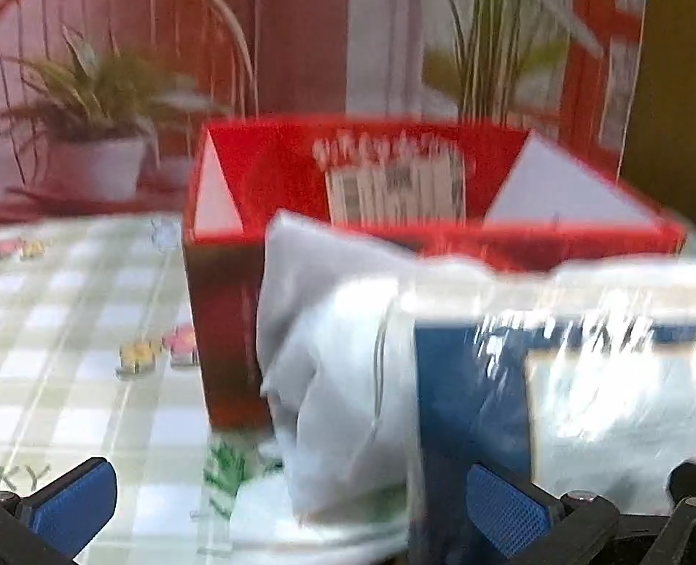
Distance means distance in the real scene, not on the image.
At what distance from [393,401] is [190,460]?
0.167m

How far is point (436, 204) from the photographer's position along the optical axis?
20.03 inches

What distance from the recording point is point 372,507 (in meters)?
0.208

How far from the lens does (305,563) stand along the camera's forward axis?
202 mm

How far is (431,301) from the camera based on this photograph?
0.610ft

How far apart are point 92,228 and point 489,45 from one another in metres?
0.519

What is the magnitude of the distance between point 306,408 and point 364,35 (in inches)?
21.17

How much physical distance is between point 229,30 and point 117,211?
0.970 ft

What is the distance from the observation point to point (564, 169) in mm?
436

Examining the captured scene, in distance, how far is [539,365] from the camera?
17.8 cm

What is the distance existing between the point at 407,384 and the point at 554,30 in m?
0.610

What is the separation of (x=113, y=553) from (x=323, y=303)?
168 millimetres

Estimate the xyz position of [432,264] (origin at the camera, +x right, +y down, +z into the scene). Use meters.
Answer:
(0.036, -0.008, 0.232)

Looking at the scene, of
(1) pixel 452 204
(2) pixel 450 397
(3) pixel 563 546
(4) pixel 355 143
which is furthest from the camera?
(1) pixel 452 204

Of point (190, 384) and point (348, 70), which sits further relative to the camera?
point (348, 70)

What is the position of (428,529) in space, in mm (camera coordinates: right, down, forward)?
(31, 89, 184)

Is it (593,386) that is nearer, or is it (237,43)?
(593,386)

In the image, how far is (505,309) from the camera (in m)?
0.186

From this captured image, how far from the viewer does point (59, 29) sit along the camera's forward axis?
577 mm

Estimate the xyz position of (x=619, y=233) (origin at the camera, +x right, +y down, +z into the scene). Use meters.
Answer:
(0.160, -0.031, 0.292)

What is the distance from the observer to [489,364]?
0.175 metres

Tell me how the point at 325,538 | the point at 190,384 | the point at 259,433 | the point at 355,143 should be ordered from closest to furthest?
the point at 325,538
the point at 259,433
the point at 190,384
the point at 355,143

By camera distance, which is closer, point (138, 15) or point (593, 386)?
point (593, 386)
